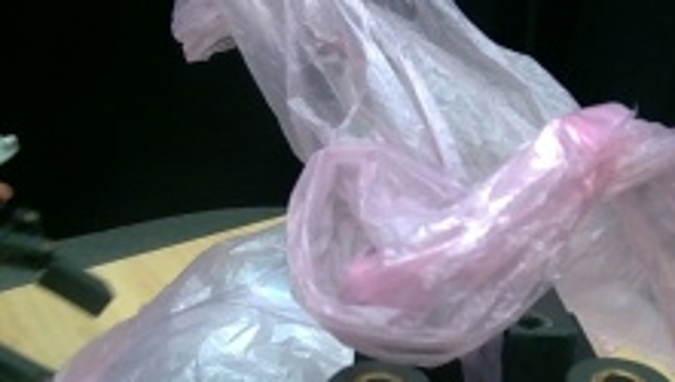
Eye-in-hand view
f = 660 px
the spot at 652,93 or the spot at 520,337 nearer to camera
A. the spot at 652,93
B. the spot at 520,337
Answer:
B.
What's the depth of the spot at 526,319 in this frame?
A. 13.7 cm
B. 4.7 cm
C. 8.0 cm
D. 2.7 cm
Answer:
C.
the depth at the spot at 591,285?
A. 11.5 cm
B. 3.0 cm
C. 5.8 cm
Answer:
A.
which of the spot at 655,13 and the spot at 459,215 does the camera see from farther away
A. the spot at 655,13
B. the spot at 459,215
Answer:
A.
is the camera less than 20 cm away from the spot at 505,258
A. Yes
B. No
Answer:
A.
